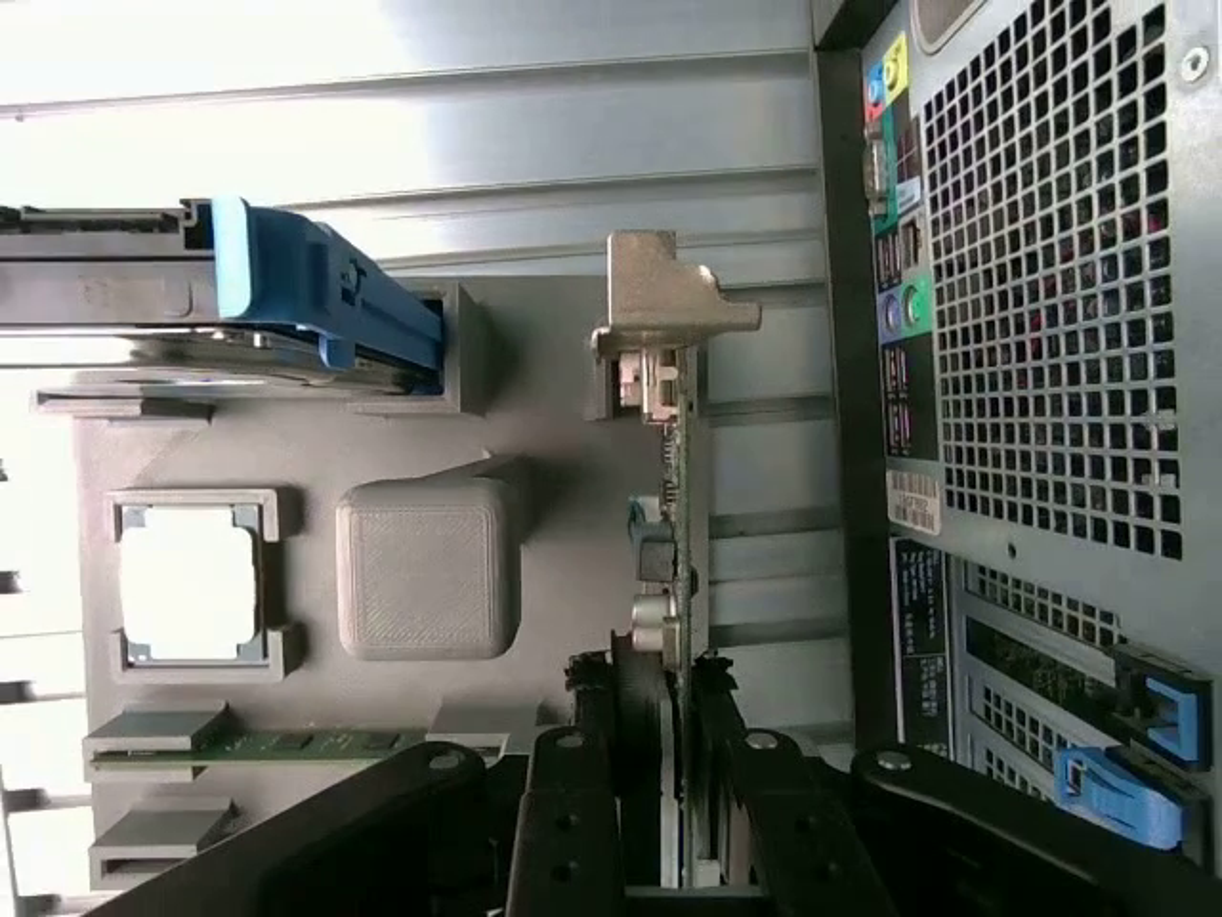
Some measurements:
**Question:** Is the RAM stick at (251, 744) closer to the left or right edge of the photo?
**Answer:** Left

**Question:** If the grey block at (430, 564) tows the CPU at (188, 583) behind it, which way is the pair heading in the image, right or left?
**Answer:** Right

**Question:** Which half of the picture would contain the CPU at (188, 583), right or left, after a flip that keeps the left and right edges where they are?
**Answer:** Left

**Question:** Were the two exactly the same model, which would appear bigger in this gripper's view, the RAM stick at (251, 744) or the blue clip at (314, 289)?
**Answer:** The blue clip

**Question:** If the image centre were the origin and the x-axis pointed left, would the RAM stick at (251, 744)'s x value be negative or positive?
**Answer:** Positive

